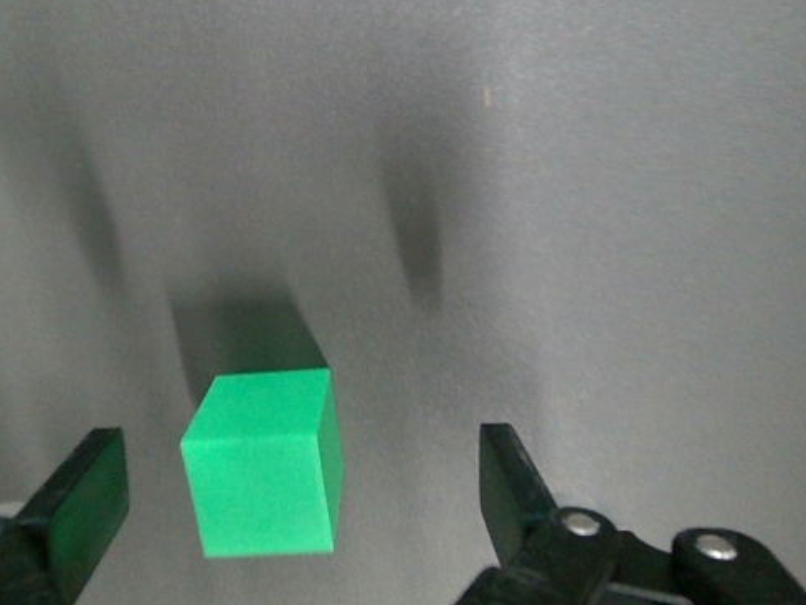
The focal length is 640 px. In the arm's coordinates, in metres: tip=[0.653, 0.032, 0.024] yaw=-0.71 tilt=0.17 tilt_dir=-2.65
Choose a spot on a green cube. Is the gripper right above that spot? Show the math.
Green cube: at (261, 462)
Spot straight below the gripper: (305, 470)
Gap right in the image ≈ -0.009 m
Gap up in the image ≈ 0.008 m
Image right, in the arm's axes = (cos(yaw), sin(yaw)) = (cos(-0.71), sin(-0.71)) = (0.758, -0.652)
Image up, in the arm's axes = (-sin(yaw), cos(yaw)) = (0.652, 0.758)
Move = gap right · image right + gap up · image up = -0.009 · (0.758, -0.652) + 0.008 · (0.652, 0.758) = (-0.002, 0.012) m
Target = tip + move = (0.653, 0.032) + (-0.002, 0.012) = (0.651, 0.044) m
Length of the move = √((-0.002)² + 0.012²) = 0.012 m
Lined up (within 0.02 m)? 0.012 < 0.02, so yes
